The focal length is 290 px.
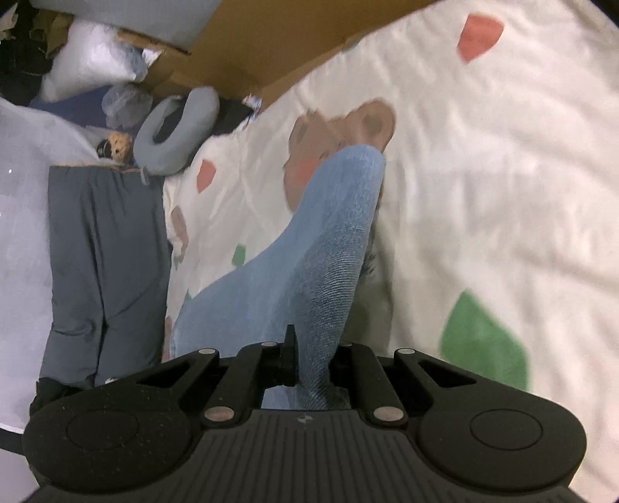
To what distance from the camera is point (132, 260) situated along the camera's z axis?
707 mm

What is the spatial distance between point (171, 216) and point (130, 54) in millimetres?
462

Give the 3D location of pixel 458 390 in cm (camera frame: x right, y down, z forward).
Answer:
(3.8, 3.3, 6.4)

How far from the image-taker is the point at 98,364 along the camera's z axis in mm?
681

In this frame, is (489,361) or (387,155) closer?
(489,361)

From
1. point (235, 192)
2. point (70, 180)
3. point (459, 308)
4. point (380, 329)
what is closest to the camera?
point (459, 308)

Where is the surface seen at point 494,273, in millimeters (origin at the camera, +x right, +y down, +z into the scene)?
(120, 6, 163)

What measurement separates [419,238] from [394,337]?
0.079 metres

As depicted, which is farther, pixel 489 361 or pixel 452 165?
pixel 452 165

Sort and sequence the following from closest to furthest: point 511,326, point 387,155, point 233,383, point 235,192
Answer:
point 233,383 < point 511,326 < point 387,155 < point 235,192

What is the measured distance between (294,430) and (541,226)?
0.183 metres

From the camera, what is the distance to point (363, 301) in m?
0.246

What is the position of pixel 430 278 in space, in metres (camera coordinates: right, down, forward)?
(0.087, 0.010, 0.201)

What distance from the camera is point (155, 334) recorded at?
75.8 centimetres

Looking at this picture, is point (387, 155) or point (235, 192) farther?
point (235, 192)

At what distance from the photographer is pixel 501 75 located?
168 mm

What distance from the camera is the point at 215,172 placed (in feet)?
1.853

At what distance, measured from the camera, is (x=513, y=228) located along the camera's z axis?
157 millimetres

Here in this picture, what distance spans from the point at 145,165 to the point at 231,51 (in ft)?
1.181

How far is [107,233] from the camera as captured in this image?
66.7 cm

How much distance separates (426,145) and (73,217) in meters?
0.873

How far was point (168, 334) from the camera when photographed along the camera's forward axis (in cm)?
71.6

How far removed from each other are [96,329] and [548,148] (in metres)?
0.995
